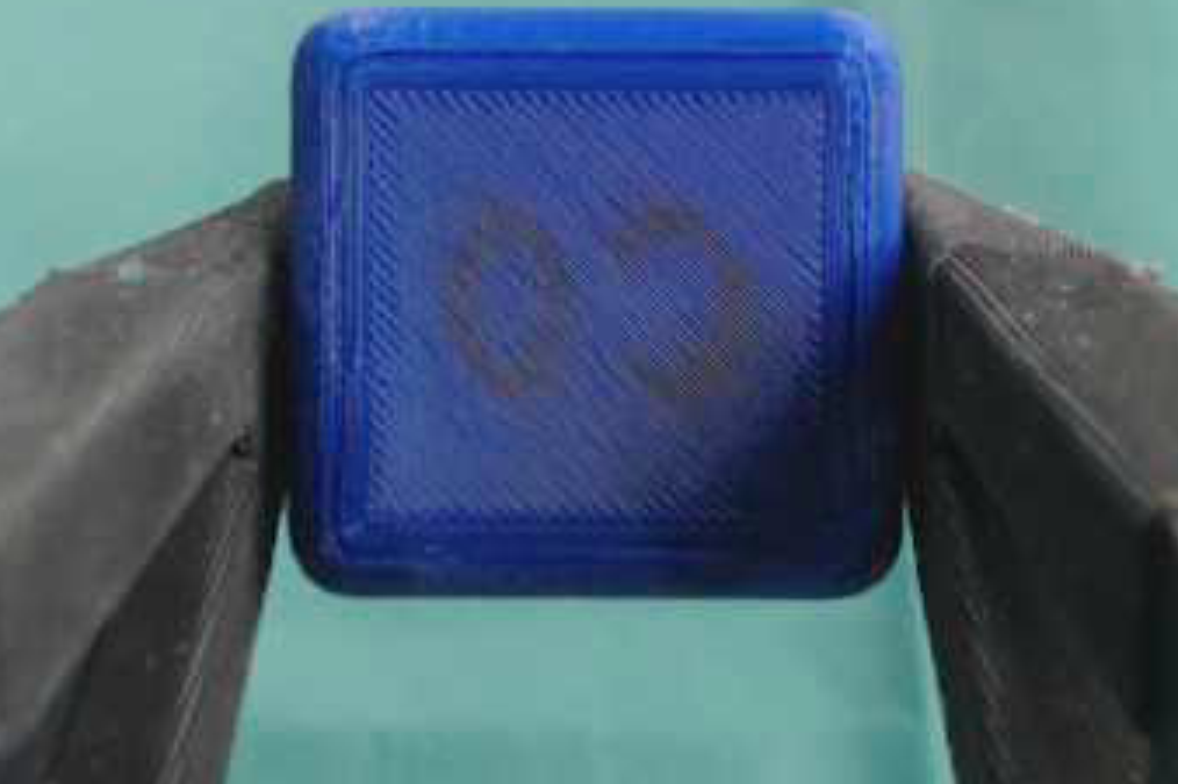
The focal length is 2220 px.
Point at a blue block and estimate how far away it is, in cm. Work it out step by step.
Location: (597, 242)
Endpoints: (296, 300), (895, 305)
Apparent span = √((895 - 296)² + (305 - 300)²) = 599 px
True span ≈ 4.1 cm
Depth = focal length × true span / apparent span = 2220 × 4.1 / 599 = 15.2 cm
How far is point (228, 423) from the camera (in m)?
0.142
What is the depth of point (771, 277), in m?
0.151
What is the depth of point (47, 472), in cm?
10.6
